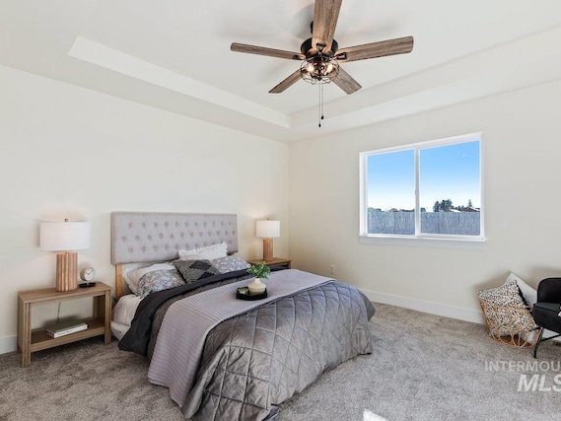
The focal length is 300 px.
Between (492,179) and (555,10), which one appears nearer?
(555,10)

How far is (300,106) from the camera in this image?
4070 mm

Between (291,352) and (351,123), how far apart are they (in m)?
3.20

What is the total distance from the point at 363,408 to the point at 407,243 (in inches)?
95.7

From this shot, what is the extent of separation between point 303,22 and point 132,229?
2706mm

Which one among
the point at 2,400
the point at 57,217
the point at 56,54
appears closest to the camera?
the point at 2,400

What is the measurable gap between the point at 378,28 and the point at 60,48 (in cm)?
254

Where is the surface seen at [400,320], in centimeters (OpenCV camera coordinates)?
(140, 128, 344)

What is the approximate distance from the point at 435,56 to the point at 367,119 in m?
1.28

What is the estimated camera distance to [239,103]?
3.78 m

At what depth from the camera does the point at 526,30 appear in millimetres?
2336

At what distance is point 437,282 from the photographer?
3637 millimetres

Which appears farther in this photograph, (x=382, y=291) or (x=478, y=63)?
(x=382, y=291)

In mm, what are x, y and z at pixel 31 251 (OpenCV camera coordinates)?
(-2319, 385, 2881)

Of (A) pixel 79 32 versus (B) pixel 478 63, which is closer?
(A) pixel 79 32

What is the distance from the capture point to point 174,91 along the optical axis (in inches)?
125

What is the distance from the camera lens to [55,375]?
239 cm

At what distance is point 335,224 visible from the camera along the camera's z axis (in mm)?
4647

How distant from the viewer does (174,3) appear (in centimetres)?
216

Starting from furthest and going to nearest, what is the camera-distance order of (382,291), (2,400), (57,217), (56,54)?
(382,291) > (57,217) > (56,54) > (2,400)

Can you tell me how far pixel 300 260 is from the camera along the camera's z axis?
16.8ft

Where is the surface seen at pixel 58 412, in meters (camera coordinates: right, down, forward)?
(-1.40, 1.28, 1.94)

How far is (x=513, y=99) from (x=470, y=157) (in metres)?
0.71
